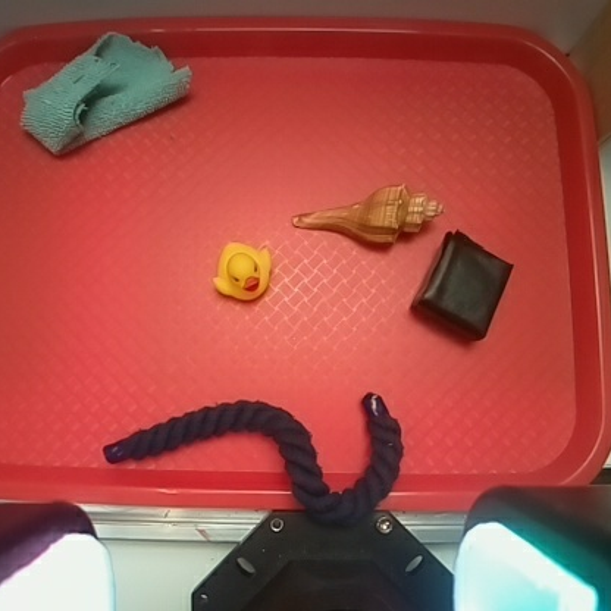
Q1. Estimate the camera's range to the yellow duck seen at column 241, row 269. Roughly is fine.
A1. The depth is 27 centimetres.

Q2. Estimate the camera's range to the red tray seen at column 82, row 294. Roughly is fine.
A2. The depth is 30 centimetres.

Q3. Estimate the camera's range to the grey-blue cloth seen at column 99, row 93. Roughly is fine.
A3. The depth is 30 centimetres.

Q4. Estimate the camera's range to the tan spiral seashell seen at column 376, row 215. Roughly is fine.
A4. The depth is 27 centimetres.

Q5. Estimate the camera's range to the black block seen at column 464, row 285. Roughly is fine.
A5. The depth is 27 centimetres.

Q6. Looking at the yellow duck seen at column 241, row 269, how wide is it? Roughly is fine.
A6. 3 centimetres or so.

